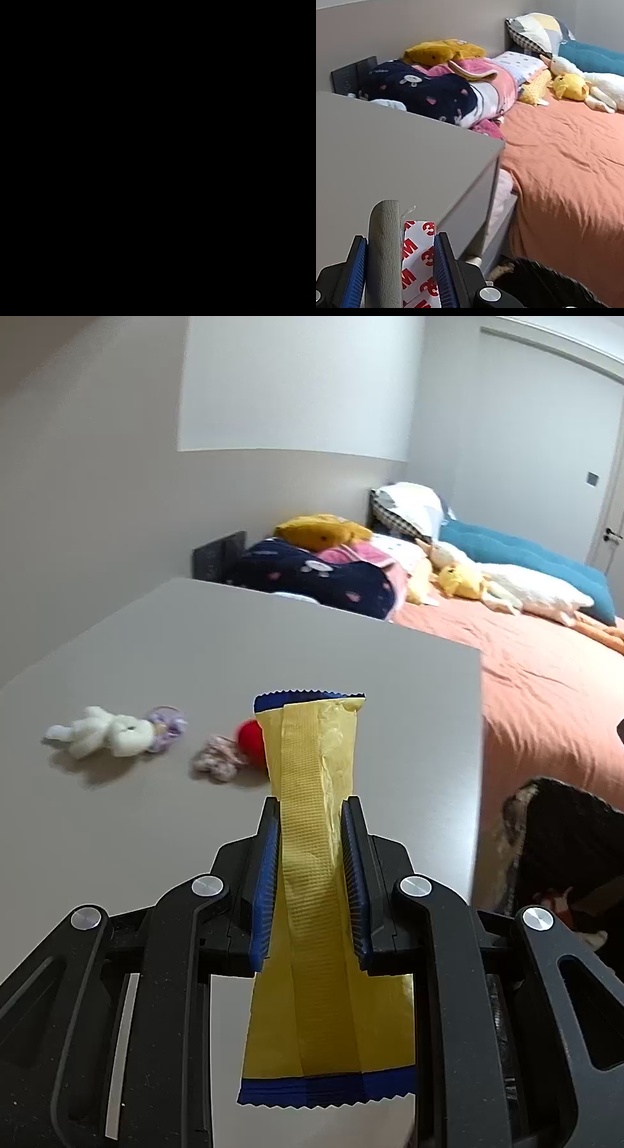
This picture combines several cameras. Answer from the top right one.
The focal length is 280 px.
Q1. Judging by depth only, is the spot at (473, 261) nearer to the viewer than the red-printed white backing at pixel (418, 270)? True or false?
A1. false

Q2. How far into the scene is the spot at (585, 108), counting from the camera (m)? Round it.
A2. roughly 1.32m

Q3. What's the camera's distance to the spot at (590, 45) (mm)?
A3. roughly 1815mm

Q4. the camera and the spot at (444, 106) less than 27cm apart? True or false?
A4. false

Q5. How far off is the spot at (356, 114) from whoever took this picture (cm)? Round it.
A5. roughly 51cm

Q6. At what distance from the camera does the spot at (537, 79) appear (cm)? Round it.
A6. roughly 144cm

